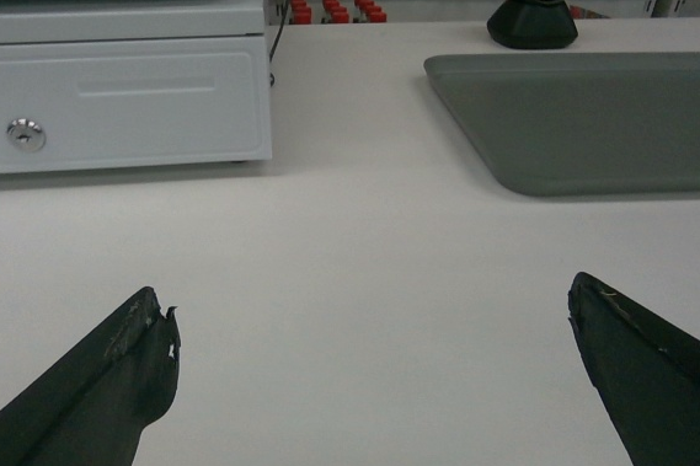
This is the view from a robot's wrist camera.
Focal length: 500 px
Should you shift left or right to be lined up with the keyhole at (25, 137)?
Left, as far as I can tell.

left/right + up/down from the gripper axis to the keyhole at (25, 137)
Go 7.2 inches left and 2.2 inches down.

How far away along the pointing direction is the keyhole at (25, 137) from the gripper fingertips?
7.6 inches along the approach axis.

